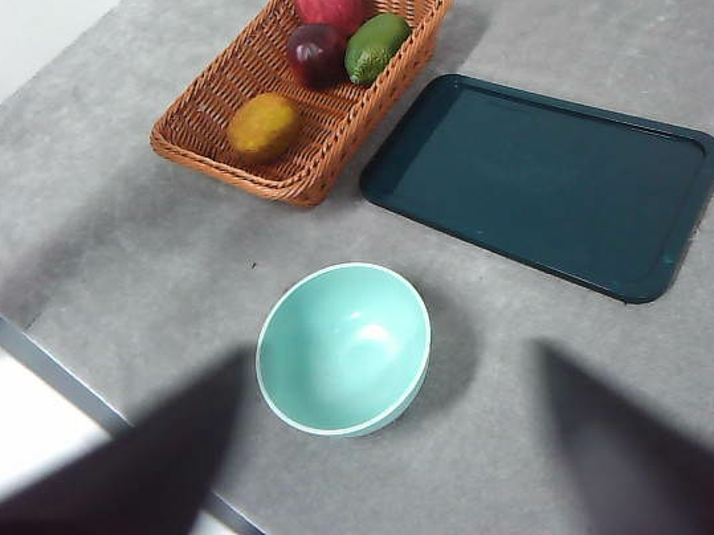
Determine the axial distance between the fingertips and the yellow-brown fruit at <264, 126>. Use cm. 42.4 cm
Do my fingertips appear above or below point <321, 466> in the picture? above
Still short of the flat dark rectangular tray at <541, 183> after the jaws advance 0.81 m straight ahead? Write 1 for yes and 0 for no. 0
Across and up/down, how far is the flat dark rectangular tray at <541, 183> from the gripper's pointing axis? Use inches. 4.8 in to the right and 3.2 in down
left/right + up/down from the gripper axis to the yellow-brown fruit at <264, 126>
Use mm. 116 mm to the left and 47 mm down
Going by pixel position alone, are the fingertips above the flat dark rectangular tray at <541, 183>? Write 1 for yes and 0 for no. 0
